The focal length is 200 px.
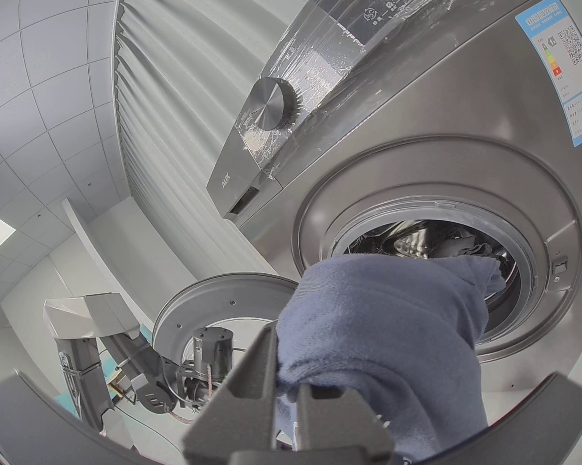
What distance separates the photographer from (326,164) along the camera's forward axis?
8.34 inches

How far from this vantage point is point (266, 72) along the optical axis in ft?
0.580

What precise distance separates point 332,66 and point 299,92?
0.044 metres

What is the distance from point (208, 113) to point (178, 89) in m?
0.338

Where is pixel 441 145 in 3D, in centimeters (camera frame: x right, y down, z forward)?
(13.5, -7.5, 13.8)

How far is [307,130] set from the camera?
0.633 feet

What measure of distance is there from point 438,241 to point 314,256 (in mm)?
392

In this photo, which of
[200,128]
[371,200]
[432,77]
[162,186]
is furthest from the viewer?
[162,186]

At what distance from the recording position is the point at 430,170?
161mm

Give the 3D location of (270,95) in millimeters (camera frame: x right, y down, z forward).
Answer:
(-20, -146, 177)

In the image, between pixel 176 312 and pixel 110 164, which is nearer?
pixel 176 312

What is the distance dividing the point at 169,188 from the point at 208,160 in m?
1.037

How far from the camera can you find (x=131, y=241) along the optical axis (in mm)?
3199

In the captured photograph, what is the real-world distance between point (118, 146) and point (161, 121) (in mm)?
1991

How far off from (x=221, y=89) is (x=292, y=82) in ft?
2.951

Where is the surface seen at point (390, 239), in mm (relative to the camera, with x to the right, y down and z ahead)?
(323, 26, 598)

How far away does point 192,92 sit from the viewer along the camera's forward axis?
0.881 meters

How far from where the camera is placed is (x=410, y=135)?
0.478 ft

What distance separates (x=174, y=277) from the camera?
3.433 metres

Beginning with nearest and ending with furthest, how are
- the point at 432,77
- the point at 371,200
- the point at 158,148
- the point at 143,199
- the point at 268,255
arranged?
1. the point at 432,77
2. the point at 371,200
3. the point at 268,255
4. the point at 158,148
5. the point at 143,199

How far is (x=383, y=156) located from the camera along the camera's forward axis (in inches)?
7.03

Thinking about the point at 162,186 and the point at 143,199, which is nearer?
the point at 162,186

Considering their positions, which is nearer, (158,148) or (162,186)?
(158,148)
